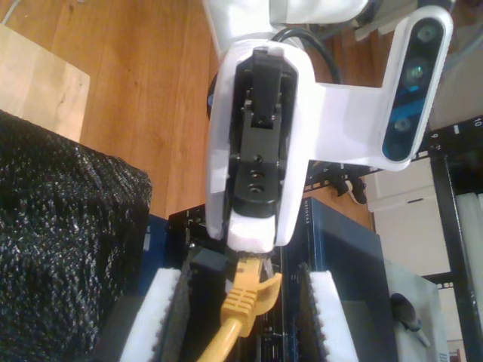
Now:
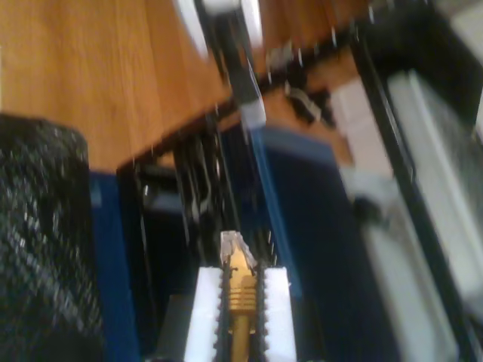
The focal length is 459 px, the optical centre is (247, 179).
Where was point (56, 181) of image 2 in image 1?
[118, 223]
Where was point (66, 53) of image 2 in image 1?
[129, 84]
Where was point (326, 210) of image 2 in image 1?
[368, 308]
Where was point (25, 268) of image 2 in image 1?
[72, 305]
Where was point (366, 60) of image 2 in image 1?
[444, 178]
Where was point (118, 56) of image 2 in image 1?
[176, 95]
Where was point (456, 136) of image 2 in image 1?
out of view
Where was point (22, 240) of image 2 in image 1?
[76, 276]
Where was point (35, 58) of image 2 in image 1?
[100, 82]
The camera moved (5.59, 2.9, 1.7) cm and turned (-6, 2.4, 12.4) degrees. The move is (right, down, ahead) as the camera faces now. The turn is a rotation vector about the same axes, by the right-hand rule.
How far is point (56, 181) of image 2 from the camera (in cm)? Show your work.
Match in image 1: (118, 223)
Lens distortion: small
With the camera's turn undone = (118, 223) rotated by (6, -2.4, -12.4) degrees = (106, 204)
Disparity in x = 106 - 56 = 50 px
Pixels from centre = 106 - 247 = -141 px
Depth = (focal length * move right - pixels from centre * move ahead) / disparity = (459 * 5.59 - (-141) * 1.7) / 50 = (2565.81 - (-239.7)) / 50 = 2805.51 / 50 = 56.1 cm
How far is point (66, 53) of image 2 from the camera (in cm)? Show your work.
Match in image 1: (129, 84)
Lens distortion: small
With the camera's turn undone = (129, 84) rotated by (6, -2.4, -12.4) degrees = (81, 63)
Disparity in x = 81 - 66 = 15 px
Pixels from centre = 81 - 247 = -166 px
Depth = (focal length * move right - pixels from centre * move ahead) / disparity = (459 * 5.59 - (-166) * 1.7) / 15 = (2565.81 - (-282.2)) / 15 = 2848.01 / 15 = 189.9 cm
